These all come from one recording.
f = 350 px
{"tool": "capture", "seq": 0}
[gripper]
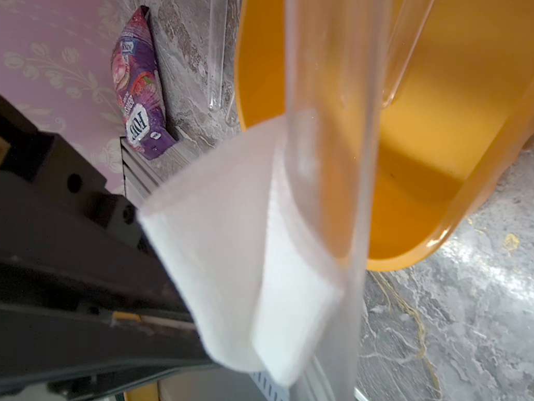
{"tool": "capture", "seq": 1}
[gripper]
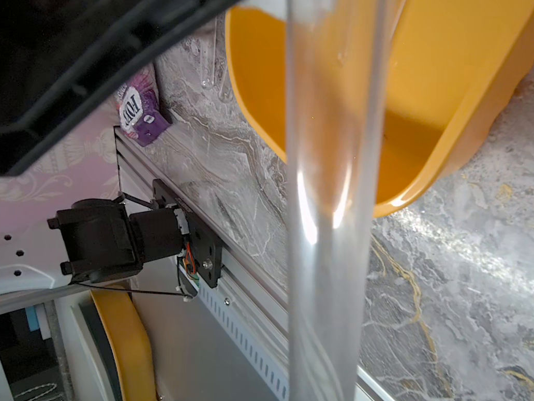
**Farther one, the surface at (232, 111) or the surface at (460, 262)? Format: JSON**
{"estimate": "surface at (232, 111)"}

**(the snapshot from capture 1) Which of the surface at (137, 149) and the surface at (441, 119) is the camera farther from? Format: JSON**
{"estimate": "surface at (137, 149)"}

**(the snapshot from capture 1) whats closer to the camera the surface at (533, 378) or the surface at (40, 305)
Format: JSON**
{"estimate": "surface at (533, 378)"}

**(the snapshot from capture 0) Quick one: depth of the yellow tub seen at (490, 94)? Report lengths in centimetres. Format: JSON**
{"estimate_cm": 16.0}

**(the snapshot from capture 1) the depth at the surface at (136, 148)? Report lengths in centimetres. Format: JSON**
{"estimate_cm": 64.1}

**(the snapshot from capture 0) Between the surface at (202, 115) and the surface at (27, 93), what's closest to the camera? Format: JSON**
{"estimate": "surface at (202, 115)"}

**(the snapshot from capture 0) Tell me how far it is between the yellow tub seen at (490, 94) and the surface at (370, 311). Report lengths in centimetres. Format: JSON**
{"estimate_cm": 15.5}

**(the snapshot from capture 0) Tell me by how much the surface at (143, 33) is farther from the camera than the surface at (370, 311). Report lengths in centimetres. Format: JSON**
{"estimate_cm": 25.4}

